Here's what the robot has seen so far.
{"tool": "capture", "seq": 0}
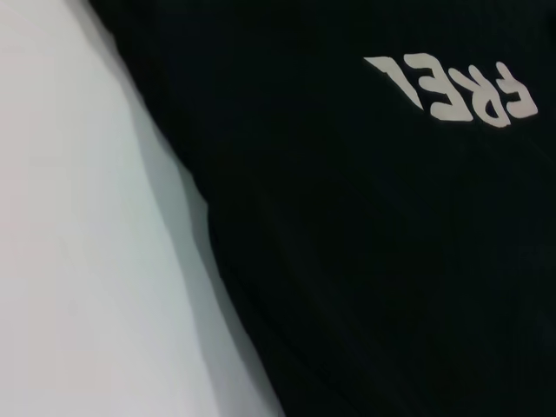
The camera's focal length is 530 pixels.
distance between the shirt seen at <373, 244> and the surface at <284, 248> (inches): 1.9
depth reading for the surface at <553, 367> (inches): 10.0
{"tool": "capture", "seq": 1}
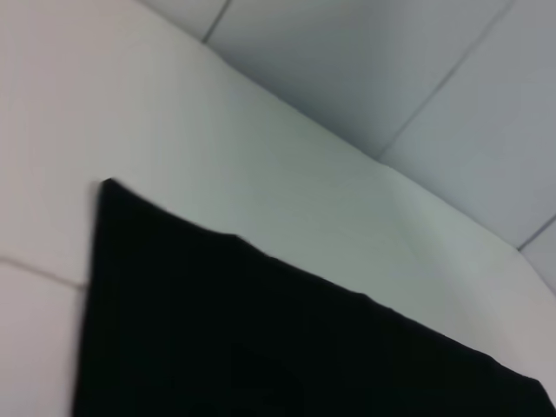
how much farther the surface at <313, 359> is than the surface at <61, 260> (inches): 2.7
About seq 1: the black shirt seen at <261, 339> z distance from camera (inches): 13.4
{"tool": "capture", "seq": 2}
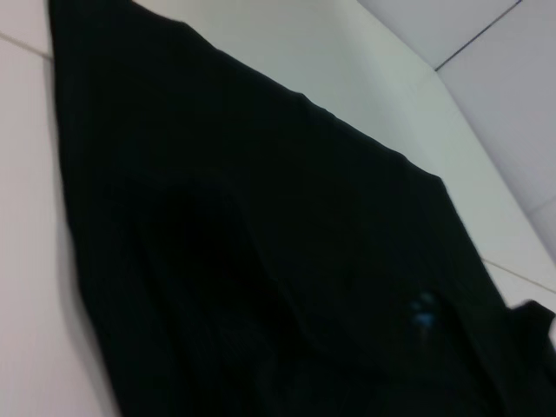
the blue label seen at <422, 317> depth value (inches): 16.9
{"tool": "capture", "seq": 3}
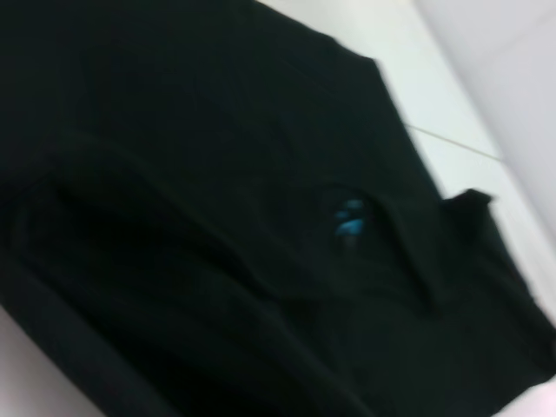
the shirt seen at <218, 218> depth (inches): 11.6
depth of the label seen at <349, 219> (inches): 16.0
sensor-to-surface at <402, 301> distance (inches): 15.5
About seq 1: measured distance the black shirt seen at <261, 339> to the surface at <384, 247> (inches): 12.5
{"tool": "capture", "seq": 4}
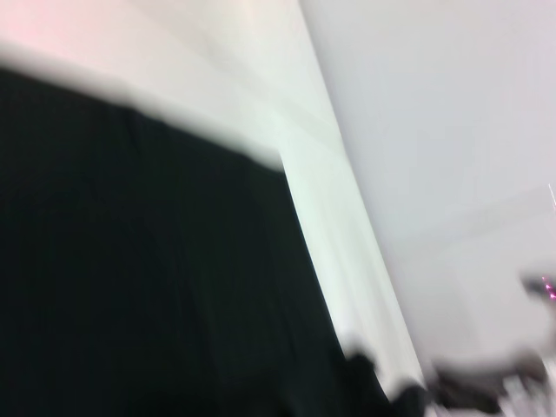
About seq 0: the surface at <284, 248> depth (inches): 8.2
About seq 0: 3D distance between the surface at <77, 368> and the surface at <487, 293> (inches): 7.5
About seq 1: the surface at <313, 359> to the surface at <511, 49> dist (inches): 28.8
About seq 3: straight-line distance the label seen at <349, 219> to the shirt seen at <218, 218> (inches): 5.6
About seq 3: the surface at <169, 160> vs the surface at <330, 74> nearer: surface at <169, 160>
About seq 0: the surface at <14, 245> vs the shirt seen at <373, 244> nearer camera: surface at <14, 245>
